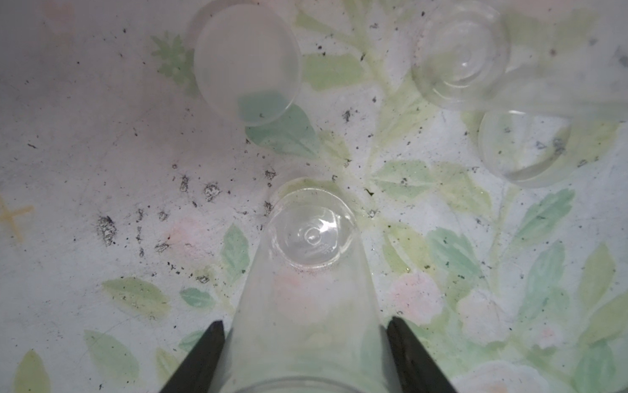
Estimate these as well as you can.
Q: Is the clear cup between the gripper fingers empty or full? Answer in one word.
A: Empty
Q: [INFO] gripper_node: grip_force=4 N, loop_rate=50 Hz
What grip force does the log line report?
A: The log line reports a grip force of 4 N.
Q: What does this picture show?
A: A gripper with dark fingers is at a clear plastic cup above a floral-patterned surface scattered with dark specks, with more clear plastic items near the top.
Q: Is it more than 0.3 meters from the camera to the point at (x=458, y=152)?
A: Nope
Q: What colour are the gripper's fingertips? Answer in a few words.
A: Black or very dark
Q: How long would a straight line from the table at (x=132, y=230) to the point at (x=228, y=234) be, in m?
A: 0.059
